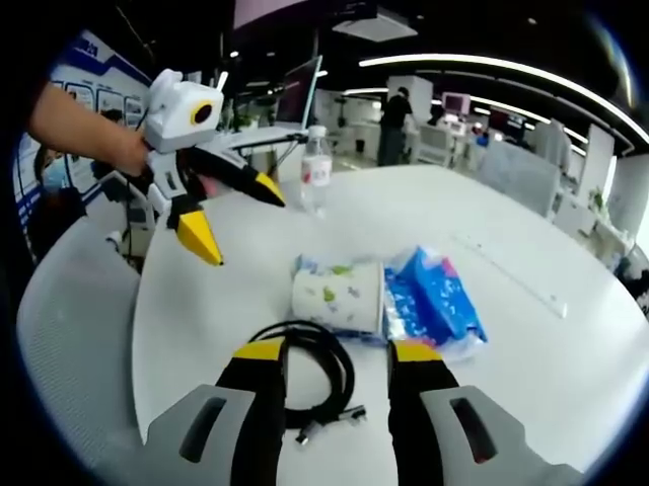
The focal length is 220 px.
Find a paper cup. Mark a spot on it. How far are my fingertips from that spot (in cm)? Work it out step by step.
Where the fingertips would meet: at (351, 334), depth ≈ 12.8 cm
Paper cup: at (339, 296), depth ≈ 18.0 cm
Forward = object depth - fingertip depth = 18.0 - 12.8 = 5.2 cm
Right of the fingertips ≈ -0.7 cm
Down from the fingertips ≈ -1.3 cm
Distance = √(forward² + right² + down²) = √(5.2² + (-0.7)² + (-1.3)²) = 5.4 cm
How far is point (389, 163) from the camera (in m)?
3.245
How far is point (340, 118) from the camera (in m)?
4.508
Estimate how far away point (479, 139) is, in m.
3.647
